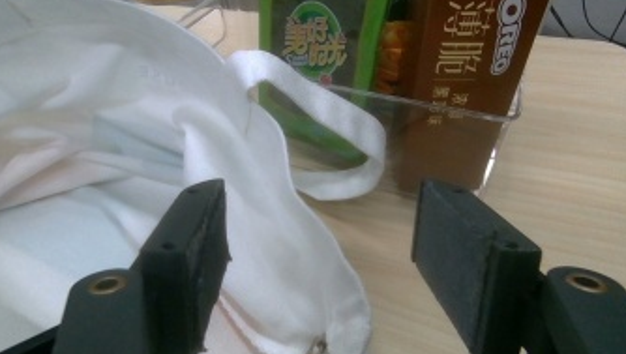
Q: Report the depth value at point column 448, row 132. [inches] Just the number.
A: 9.4
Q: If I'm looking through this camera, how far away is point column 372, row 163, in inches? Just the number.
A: 9.1
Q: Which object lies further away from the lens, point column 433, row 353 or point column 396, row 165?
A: point column 396, row 165
